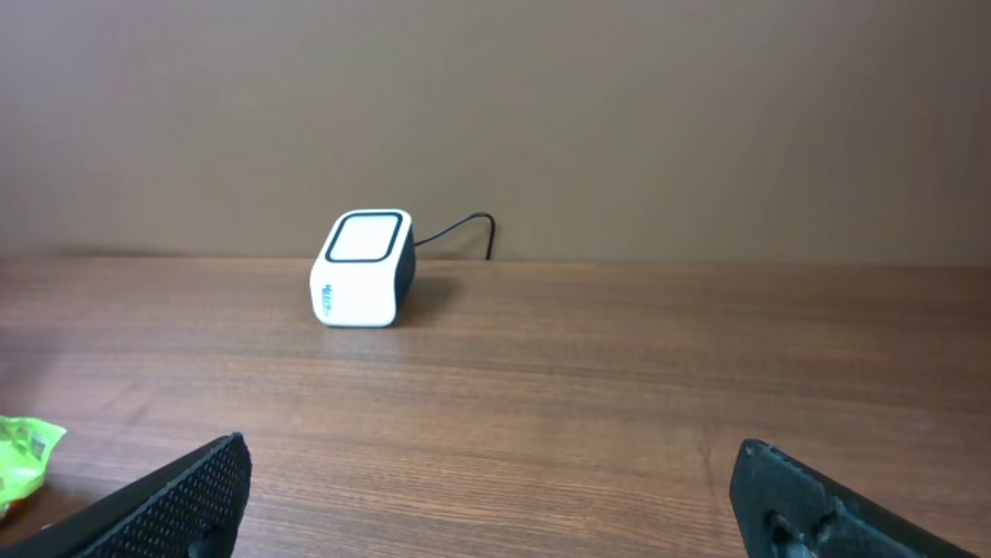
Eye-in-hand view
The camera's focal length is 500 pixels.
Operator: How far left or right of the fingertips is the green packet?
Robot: 29.6 cm to the left
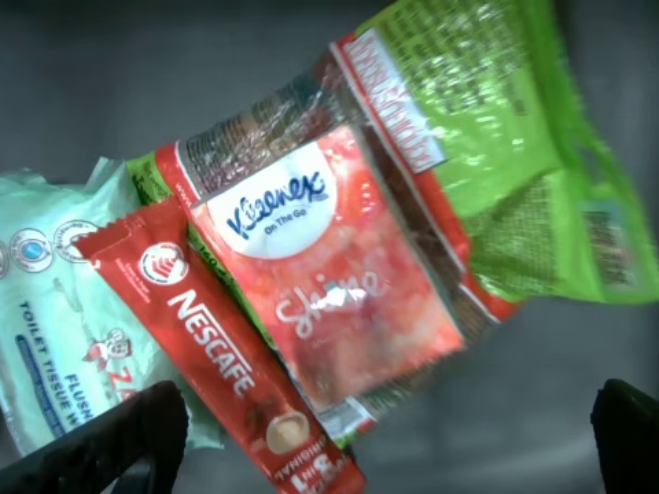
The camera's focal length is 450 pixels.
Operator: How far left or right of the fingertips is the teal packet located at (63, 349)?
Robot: 11.0 cm to the left
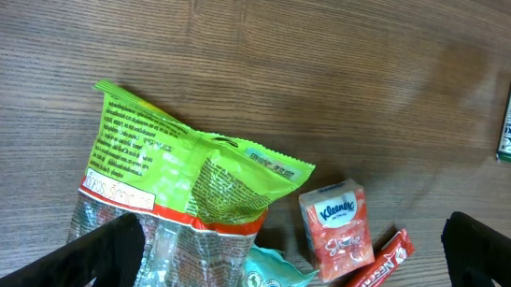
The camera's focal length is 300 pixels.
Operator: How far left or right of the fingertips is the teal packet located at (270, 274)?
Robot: 1.8 cm to the left
